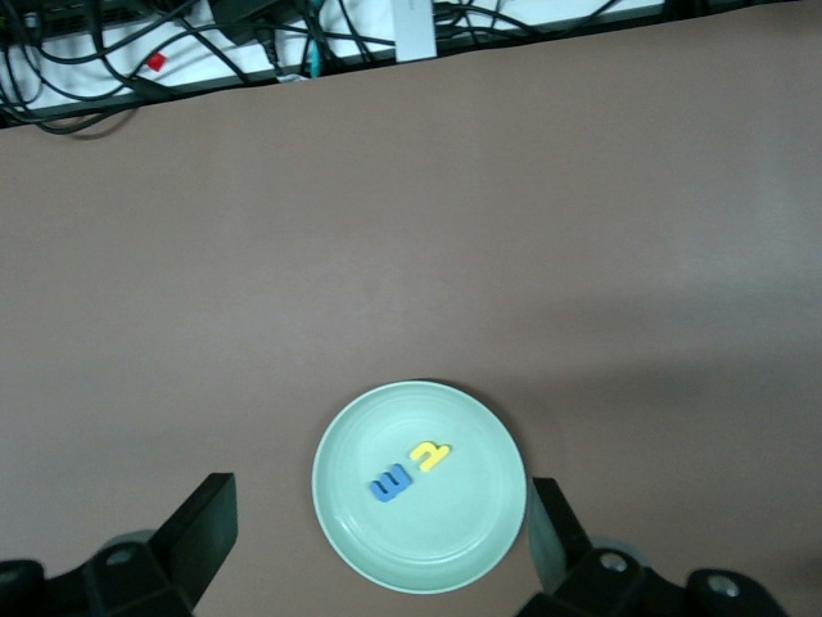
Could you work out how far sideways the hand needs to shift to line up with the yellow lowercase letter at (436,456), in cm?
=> 3.0 centimetres to the right.
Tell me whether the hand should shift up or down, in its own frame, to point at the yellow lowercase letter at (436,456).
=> Down.
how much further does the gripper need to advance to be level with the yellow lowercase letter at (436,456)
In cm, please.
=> Approx. 30.2 centimetres.
